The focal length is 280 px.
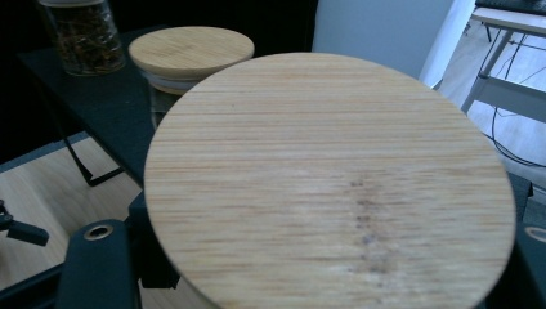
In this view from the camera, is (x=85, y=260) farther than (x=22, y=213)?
No

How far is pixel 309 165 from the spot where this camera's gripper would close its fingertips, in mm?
43

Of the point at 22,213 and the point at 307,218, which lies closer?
the point at 307,218

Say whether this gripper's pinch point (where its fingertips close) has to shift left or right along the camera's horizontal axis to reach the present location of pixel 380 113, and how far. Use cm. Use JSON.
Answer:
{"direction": "right", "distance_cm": 2.3}

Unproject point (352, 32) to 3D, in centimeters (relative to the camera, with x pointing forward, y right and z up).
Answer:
(165.7, 47.4, 72.1)

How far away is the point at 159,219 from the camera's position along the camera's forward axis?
0.197 ft

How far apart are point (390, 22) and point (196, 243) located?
174.0 cm

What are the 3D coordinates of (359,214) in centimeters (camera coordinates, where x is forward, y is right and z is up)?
(6.2, 1.9, -1.3)

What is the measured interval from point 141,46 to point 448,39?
196.5 cm

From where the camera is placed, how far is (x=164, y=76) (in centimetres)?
13.6

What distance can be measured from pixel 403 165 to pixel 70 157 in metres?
0.60

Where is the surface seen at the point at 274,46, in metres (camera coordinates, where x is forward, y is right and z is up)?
(1.724, 0.016, 0.661)

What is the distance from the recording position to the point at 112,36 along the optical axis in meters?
0.30

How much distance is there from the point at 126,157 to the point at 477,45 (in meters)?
3.73

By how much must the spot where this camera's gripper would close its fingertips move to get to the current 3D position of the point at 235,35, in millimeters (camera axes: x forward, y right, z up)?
(59, -32, 79)

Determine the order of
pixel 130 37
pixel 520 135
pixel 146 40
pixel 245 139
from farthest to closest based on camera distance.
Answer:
pixel 520 135 → pixel 130 37 → pixel 146 40 → pixel 245 139

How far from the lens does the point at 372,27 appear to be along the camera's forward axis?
1567mm

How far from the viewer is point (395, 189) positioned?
66 mm

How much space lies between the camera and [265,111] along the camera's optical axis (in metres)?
0.08

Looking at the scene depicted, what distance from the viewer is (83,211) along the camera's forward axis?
1.396 ft

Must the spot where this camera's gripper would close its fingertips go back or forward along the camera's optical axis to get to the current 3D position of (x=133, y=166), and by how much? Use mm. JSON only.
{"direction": "forward", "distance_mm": 89}

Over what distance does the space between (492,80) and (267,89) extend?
1804 mm

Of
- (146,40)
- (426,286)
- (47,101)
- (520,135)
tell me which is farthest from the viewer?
(520,135)

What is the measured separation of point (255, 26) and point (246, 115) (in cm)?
164.3

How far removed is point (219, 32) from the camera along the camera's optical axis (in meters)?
0.17

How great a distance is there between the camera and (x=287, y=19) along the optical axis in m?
1.67

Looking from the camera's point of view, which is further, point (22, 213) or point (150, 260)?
point (22, 213)
